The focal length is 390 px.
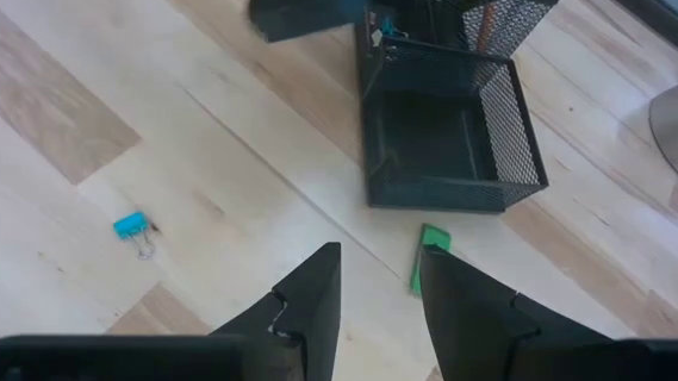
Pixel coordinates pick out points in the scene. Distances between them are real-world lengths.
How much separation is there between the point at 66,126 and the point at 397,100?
22.2cm

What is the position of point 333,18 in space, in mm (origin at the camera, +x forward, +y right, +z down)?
(163, -2, -73)

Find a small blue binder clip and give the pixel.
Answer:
[380, 31]

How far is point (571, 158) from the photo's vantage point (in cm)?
32.6

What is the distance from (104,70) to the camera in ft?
0.834

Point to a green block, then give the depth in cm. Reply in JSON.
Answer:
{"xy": [435, 236], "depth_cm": 26.2}

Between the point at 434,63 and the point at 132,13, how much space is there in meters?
0.219

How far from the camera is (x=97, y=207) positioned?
22.0 centimetres

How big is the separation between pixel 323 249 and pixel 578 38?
1.409 ft

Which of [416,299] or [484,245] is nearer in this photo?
[416,299]

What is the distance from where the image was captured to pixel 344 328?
0.227 m

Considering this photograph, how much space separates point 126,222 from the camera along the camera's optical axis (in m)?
0.217

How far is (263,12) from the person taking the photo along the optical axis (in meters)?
0.165

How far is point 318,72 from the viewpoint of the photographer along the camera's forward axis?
0.297 m

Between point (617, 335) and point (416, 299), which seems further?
point (617, 335)

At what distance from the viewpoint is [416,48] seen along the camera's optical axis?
261mm

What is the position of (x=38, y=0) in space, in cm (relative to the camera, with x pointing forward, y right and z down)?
(26.3, -20.4, -12.9)

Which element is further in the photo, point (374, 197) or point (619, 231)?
point (619, 231)

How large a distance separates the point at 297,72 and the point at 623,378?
0.926 feet
